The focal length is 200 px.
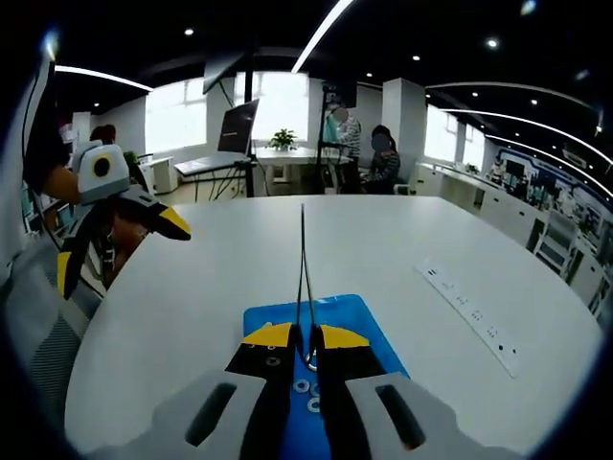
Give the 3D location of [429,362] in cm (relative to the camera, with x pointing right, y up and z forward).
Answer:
(13.9, -14.8, 16.5)

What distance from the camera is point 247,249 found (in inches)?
14.71

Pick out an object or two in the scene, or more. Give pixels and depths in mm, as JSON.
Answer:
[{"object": "plant", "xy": [283, 139], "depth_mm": 2787}]

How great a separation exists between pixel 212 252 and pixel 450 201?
3116 millimetres

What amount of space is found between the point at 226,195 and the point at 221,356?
3226 mm

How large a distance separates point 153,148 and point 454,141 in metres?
7.555

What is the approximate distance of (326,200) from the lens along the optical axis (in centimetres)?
65.6

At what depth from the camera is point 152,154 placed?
10.427 feet

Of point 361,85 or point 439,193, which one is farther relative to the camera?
point 361,85

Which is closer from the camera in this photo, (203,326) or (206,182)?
(203,326)

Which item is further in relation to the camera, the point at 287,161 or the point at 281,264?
the point at 287,161

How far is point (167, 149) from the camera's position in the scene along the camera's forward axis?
3.387 metres

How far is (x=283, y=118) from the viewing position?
3646 millimetres

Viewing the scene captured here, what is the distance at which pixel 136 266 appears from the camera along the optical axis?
0.928 feet

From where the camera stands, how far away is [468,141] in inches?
155.80

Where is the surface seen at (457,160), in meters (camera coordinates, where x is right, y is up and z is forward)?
(4.224, 2.071, 4.284)

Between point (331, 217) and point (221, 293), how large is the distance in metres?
0.354

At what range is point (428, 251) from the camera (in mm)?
389
